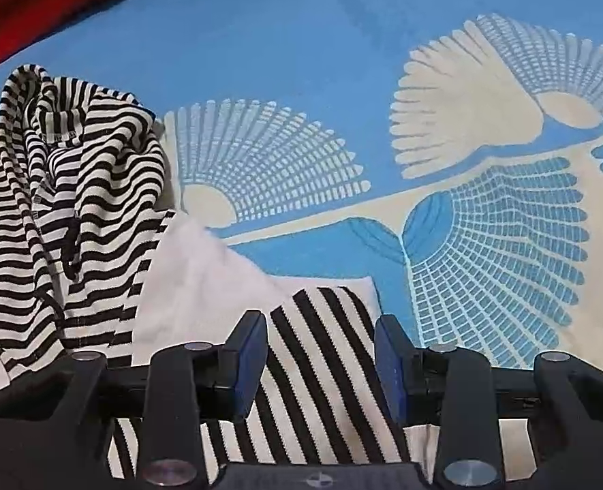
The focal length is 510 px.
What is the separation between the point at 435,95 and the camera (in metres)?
0.39

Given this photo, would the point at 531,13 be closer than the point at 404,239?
No

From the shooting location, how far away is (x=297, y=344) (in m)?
0.28

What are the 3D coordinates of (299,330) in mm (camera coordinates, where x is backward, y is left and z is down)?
(-285, 1, 48)

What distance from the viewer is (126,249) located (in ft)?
1.14

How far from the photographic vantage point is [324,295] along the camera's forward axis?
11.51 inches

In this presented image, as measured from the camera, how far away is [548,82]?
0.37m

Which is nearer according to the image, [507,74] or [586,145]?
[586,145]

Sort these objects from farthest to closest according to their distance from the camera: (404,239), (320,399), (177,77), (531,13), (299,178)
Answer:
(177,77) → (531,13) → (299,178) → (404,239) → (320,399)

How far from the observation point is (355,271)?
0.33m

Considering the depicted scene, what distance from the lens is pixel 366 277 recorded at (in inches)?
12.36

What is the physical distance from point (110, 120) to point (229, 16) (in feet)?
0.67

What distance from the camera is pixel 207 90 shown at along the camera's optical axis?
0.46 meters

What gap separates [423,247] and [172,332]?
170mm

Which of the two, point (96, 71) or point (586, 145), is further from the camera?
point (96, 71)

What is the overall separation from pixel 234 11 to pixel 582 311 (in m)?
0.47

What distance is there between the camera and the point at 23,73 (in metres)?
0.45

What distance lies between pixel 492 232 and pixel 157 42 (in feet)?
1.39

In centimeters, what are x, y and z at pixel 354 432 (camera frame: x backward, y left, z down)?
(-25.7, -2.7, 9.9)

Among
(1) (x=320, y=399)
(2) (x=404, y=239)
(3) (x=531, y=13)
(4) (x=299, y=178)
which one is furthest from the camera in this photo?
(3) (x=531, y=13)

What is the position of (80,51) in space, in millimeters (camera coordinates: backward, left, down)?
(-565, 279, -237)

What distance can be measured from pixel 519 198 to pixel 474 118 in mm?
84
